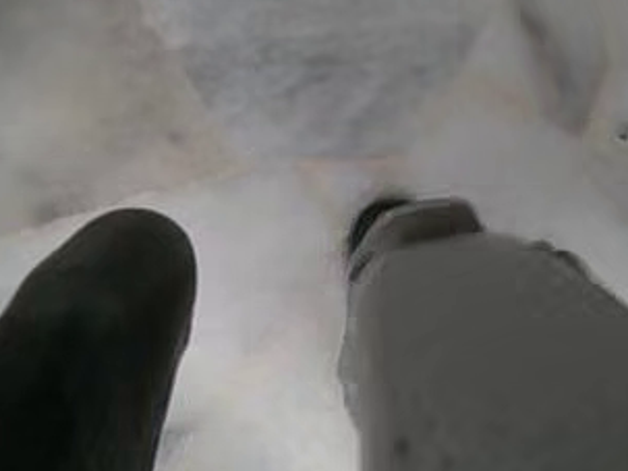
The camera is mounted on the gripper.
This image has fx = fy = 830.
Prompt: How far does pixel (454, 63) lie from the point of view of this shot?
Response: 0.584 m.

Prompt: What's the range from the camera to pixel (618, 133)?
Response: 0.588 m.

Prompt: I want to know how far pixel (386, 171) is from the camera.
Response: 0.602 m.

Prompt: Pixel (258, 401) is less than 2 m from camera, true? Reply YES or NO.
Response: YES.

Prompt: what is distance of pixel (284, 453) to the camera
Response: 0.653 m.

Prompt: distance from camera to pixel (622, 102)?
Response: 0.582 m.

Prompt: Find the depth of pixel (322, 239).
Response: 0.613 m.

